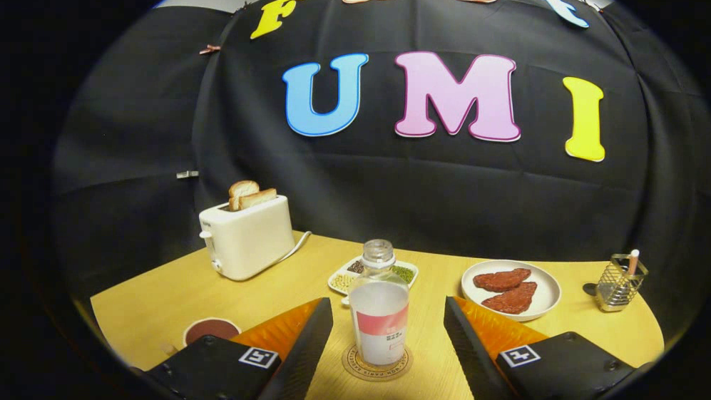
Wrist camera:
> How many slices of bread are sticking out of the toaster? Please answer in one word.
Two
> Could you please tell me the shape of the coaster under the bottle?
Round and flat
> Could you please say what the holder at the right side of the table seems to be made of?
Metal wire
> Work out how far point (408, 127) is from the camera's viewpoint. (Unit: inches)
23.5
